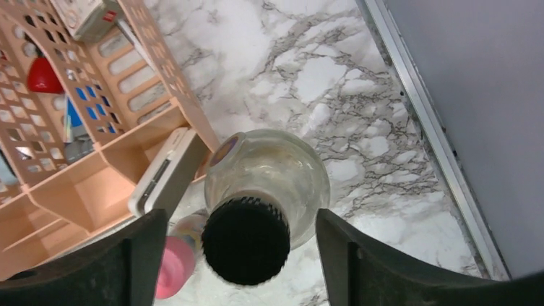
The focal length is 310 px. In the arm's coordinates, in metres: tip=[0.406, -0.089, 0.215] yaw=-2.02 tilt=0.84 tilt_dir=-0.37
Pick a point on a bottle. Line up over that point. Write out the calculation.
Bottle: pixel (264, 234)
Going straight down, the gripper lands at: (242, 215)
Offset right in the image ≈ 0.014 m
Offset up in the image ≈ 0.002 m
Image right, in the arm's axes = (cos(yaw), sin(yaw)) = (cos(-2.02), sin(-2.02)) = (-0.434, -0.901)
Image up, in the arm's axes = (-sin(yaw), cos(yaw)) = (0.901, -0.434)
Move = offset right * image right + offset up * image up = 0.014 * (-0.434, -0.901) + 0.002 * (0.901, -0.434) = (-0.004, -0.013) m
Goal = tip + move = (0.406, -0.089) + (-0.004, -0.013) = (0.402, -0.102) m
Length of the move = sqrt((-0.004)^2 + (-0.013)^2) = 0.014 m
Lined up to begin with (within 0.02 m)? 0.014 < 0.02, so yes
